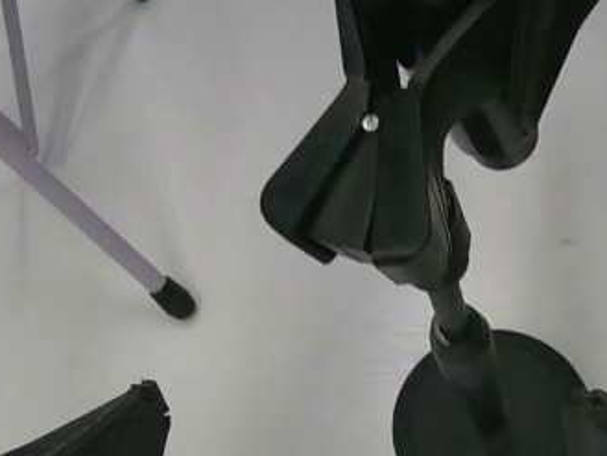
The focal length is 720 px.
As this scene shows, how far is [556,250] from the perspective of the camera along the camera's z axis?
1.377 feet

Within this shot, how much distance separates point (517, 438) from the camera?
0.362 metres

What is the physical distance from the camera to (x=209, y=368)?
1.499 ft

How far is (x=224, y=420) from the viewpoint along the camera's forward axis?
43.5 centimetres

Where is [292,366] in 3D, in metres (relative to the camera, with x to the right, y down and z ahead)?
(-0.006, 0.084, 0.438)

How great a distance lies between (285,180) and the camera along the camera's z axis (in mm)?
165

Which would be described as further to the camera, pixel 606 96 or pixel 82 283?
pixel 82 283

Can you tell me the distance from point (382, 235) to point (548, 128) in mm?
347

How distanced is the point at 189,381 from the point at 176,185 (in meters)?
0.151

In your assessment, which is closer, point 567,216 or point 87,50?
point 567,216

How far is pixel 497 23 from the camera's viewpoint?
0.162 m

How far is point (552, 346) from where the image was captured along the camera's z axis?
1.286 ft

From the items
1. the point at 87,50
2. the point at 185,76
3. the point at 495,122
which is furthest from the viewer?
the point at 87,50

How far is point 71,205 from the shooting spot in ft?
1.433

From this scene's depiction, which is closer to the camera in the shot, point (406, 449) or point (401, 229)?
point (401, 229)

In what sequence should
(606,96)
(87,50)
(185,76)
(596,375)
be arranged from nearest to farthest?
(596,375)
(606,96)
(185,76)
(87,50)

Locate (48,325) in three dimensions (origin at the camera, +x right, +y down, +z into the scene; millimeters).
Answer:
(-173, 68, 514)

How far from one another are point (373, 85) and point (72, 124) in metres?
0.481

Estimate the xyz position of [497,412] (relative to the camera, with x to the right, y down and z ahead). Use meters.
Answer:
(0.100, 0.095, 0.358)

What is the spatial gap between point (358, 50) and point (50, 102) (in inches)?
19.88

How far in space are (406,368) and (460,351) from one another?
152mm

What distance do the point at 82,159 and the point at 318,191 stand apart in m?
0.455

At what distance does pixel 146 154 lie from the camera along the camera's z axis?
22.18 inches
